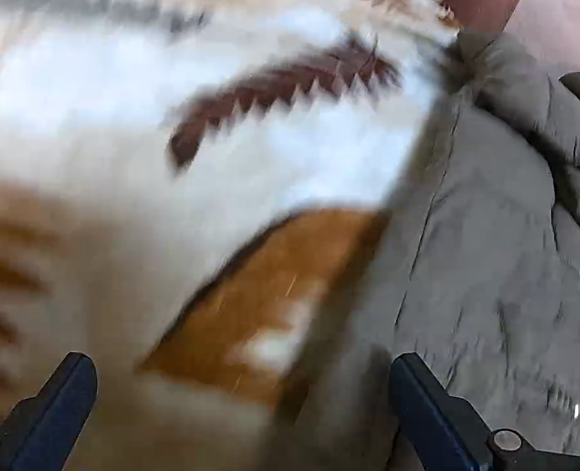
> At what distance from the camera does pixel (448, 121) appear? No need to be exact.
Around 9 inches
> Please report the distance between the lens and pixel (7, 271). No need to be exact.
Around 5 inches
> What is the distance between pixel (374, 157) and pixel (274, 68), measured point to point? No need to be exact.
Around 3 inches
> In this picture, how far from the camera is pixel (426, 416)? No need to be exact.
Around 4 inches
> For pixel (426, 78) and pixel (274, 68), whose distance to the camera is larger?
Pixel (426, 78)
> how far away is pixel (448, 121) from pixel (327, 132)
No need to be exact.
Around 3 inches
